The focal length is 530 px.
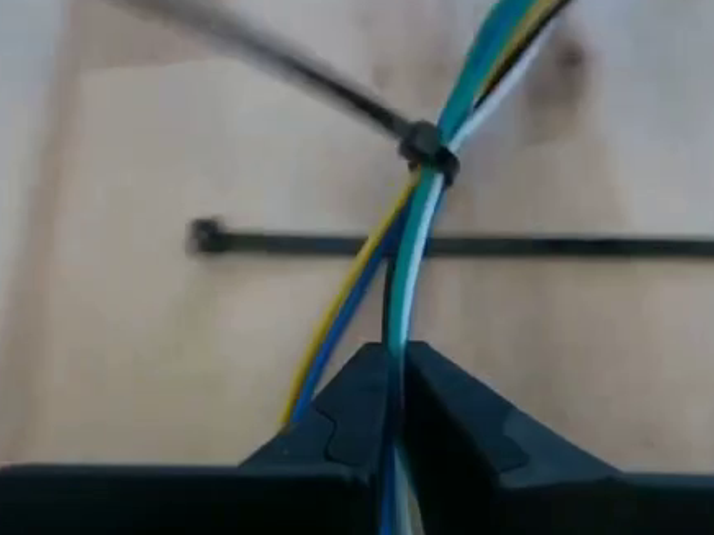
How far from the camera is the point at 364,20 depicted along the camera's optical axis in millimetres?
133

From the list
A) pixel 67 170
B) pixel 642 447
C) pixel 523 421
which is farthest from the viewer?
pixel 67 170

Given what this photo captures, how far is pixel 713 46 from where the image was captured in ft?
0.409

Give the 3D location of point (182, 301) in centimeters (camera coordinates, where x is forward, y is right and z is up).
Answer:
(11.5, -3.8, -0.8)

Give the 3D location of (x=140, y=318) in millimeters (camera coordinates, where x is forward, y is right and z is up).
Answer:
(114, -47, -11)

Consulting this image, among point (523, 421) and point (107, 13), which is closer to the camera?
point (523, 421)

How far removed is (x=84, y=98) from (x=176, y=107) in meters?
0.024

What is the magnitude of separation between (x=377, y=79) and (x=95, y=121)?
0.230 feet

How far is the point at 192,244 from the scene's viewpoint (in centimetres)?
11.8

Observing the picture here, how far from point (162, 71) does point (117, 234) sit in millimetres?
44

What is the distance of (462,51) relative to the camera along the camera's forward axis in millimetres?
129

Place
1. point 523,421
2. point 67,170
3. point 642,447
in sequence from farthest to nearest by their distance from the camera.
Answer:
1. point 67,170
2. point 642,447
3. point 523,421

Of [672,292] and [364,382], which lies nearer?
[364,382]

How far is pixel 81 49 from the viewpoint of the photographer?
0.136 m

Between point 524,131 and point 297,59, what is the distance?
0.058 meters

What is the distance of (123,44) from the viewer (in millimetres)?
136

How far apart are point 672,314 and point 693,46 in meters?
0.065

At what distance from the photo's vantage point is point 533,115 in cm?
12.3

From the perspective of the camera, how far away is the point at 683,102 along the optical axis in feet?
0.398

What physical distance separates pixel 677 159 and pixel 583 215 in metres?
0.025

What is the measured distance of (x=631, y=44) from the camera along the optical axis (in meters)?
0.127

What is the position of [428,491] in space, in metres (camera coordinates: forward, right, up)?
(0.088, 0.012, -0.037)

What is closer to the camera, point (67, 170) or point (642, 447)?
point (642, 447)
